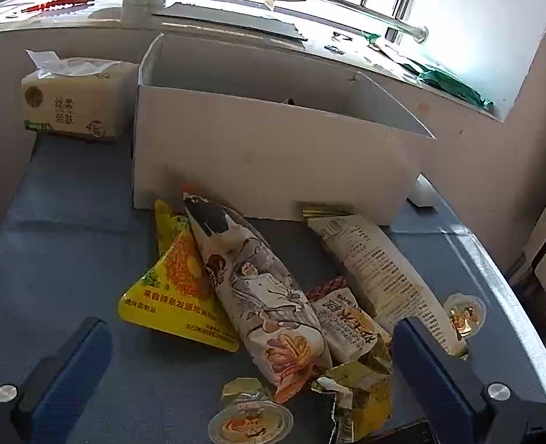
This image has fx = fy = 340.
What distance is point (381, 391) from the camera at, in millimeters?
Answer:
Approximately 173 mm
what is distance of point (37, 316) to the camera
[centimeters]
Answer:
Approximately 19 cm
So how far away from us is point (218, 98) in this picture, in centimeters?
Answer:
Approximately 24 cm
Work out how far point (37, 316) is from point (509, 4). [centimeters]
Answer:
Approximately 105 cm
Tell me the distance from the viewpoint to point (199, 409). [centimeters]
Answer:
Approximately 18 cm
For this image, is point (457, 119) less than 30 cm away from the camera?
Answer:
Nope
